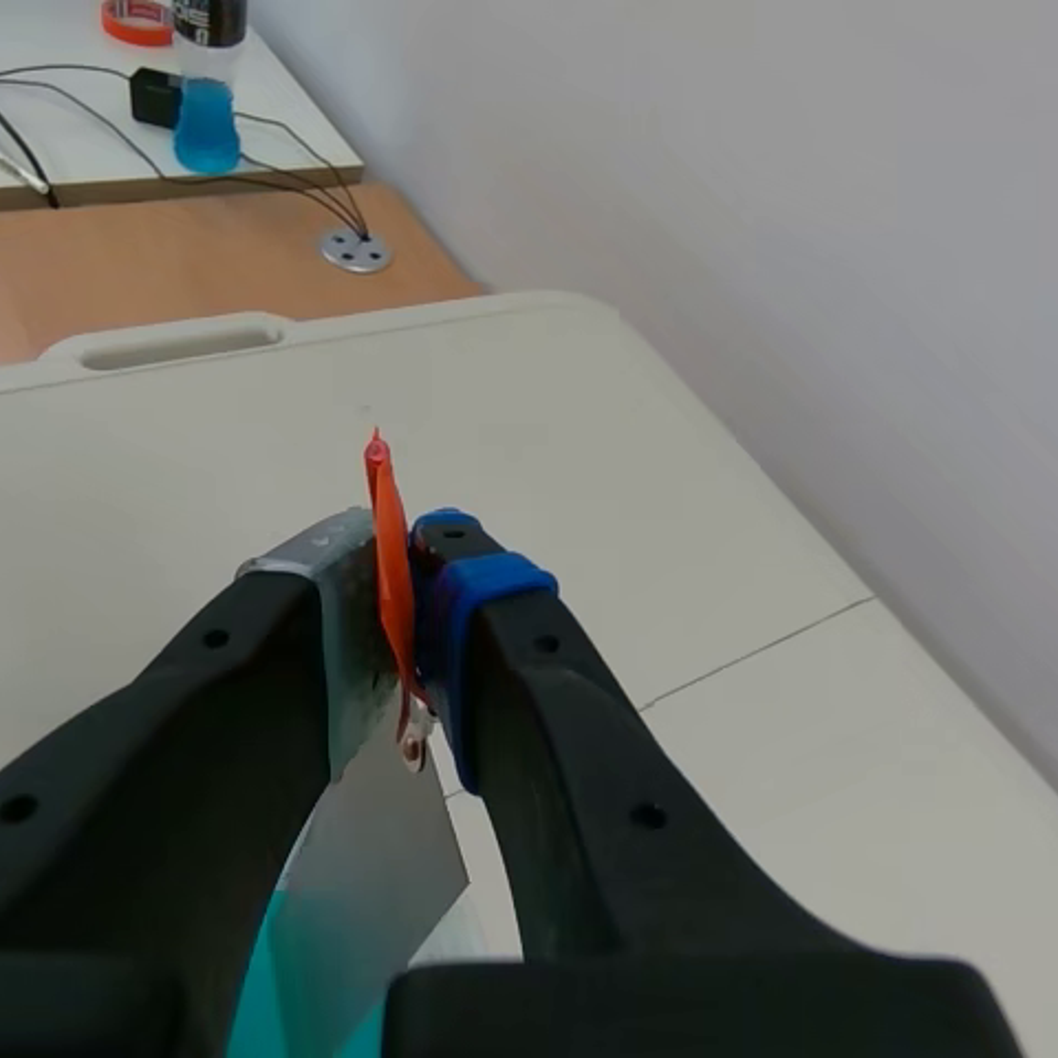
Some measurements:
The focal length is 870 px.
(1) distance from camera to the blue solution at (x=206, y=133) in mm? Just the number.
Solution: 877
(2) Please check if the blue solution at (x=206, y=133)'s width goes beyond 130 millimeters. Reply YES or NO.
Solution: NO
